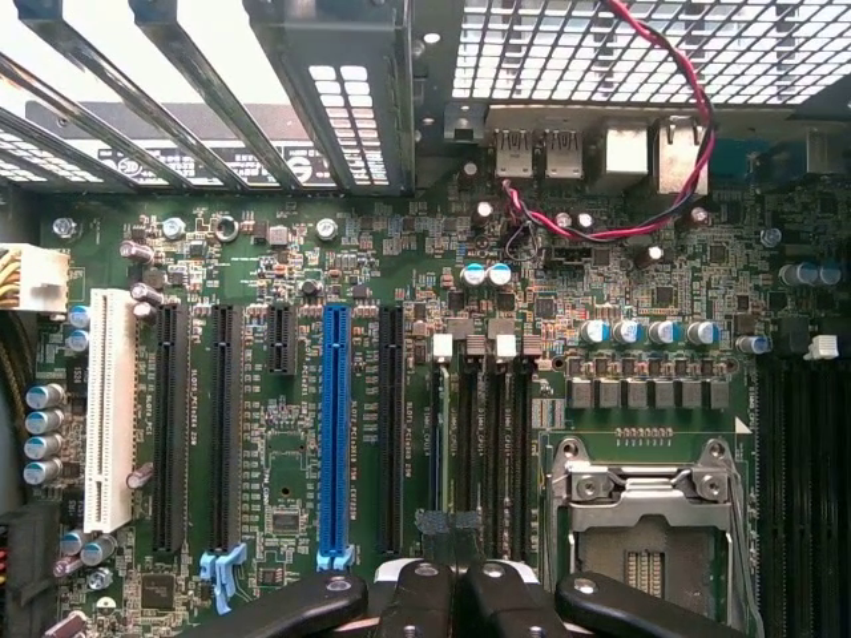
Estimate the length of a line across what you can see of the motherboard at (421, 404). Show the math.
Actual size ≈ 26.9 cm
Edges: (41, 408), (756, 402)
Size in pixels = √((756 - 41)² + (408 - 402)²) = 715 px
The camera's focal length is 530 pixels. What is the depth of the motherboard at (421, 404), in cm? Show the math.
Distance = focal length · actual size / size in pixels = 530 · 26.9 / 715 = 19.9 cm
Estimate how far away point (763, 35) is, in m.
0.127
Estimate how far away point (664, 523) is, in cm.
19.4
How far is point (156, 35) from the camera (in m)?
0.096
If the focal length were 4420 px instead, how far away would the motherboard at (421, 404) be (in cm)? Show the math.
Distance = focal length · actual size / size in pixels = 4420 · 26.9 / 715 = 166.3 cm
